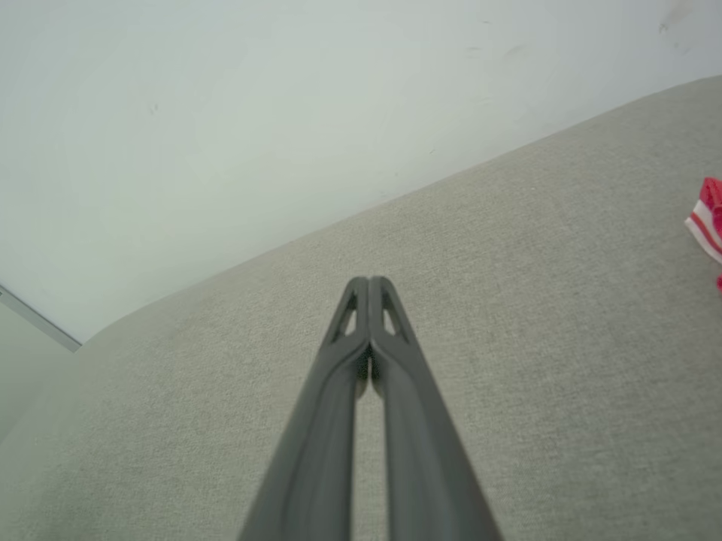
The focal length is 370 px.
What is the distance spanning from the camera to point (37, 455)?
0.427 meters

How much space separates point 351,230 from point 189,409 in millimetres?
269

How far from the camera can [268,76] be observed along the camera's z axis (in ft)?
1.845

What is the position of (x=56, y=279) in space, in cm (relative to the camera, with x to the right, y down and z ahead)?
(-74.3, 2.1, 89.2)

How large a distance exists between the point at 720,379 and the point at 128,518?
1.324 ft

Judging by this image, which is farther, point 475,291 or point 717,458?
point 475,291

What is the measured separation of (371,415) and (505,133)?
51.2 centimetres

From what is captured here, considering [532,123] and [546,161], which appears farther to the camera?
[532,123]

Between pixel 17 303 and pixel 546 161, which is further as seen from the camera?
pixel 17 303

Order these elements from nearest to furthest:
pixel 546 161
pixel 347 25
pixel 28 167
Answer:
1. pixel 546 161
2. pixel 347 25
3. pixel 28 167

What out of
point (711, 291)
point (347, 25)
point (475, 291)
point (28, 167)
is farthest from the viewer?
point (28, 167)

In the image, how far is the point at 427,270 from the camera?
328 millimetres

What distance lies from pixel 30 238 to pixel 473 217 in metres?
0.969

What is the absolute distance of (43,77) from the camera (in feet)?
1.948

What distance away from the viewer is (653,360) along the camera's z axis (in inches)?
7.49

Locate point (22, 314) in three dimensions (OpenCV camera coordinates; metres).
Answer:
(-0.895, 0.116, 0.957)

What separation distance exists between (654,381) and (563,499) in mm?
77

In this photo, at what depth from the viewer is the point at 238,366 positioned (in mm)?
358

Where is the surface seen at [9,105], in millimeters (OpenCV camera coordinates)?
(-622, -292, 628)

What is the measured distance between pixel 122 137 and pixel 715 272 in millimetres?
804

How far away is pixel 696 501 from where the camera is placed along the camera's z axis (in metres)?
0.147

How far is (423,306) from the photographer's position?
0.296 meters

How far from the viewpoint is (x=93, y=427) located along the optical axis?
407 mm
